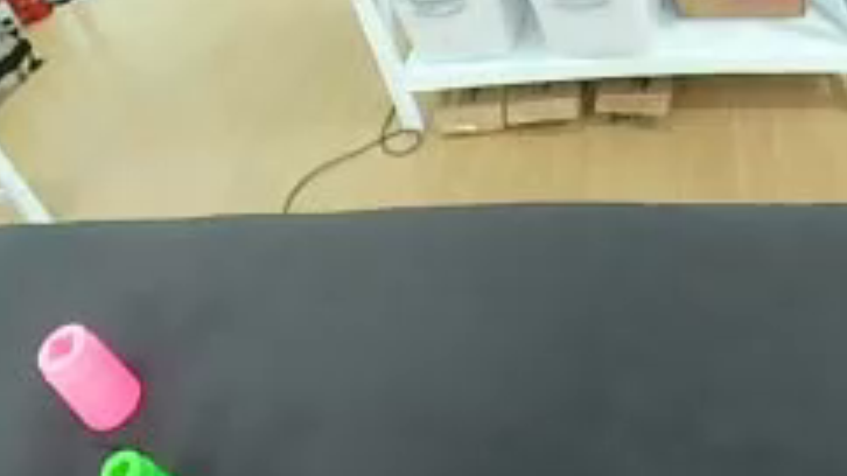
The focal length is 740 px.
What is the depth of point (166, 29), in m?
2.934
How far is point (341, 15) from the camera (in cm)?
237.6
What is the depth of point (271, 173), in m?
1.879
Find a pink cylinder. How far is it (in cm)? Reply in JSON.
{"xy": [78, 362], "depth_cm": 38.3}
